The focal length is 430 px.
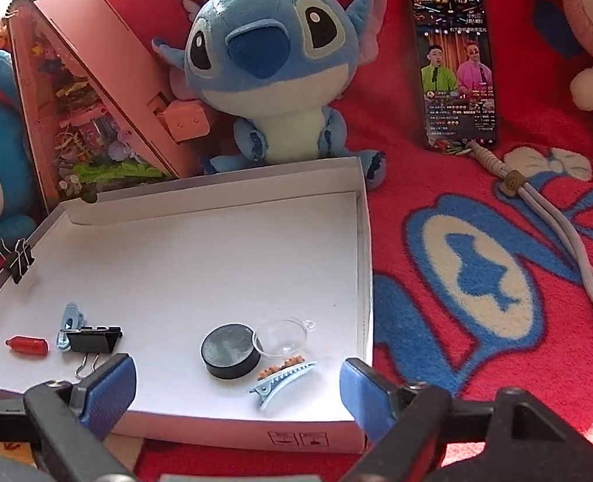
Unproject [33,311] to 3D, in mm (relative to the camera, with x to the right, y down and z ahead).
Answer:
(-214, 57, 303)

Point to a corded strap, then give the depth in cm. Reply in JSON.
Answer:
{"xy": [586, 271], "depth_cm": 22.6}

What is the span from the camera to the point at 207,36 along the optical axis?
303mm

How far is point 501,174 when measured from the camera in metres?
0.33

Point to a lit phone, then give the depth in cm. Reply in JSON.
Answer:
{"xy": [459, 68], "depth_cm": 37.2}

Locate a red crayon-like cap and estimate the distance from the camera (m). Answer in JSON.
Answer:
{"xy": [28, 345], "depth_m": 0.262}

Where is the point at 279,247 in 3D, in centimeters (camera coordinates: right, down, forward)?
(-1.3, 0.5, 31.6)

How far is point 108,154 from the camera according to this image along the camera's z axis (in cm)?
37.4

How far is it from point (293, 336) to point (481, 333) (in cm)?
10.9

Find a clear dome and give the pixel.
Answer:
(283, 335)

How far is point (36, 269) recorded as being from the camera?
1.127ft

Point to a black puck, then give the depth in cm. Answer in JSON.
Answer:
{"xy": [228, 350], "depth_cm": 23.5}

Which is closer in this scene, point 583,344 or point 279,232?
point 583,344

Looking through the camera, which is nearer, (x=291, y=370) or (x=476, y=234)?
(x=291, y=370)

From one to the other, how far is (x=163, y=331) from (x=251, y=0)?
247 mm

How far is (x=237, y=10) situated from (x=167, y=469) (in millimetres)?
307

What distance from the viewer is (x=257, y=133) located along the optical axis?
1.149ft

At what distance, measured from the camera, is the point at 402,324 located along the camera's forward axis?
24.3 centimetres

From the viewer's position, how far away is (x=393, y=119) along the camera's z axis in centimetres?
41.1

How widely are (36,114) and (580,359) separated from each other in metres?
0.47

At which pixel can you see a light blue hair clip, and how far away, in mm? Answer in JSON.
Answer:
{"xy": [69, 321], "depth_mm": 271}

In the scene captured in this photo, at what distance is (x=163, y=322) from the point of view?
274 millimetres

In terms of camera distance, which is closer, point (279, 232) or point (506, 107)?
point (279, 232)
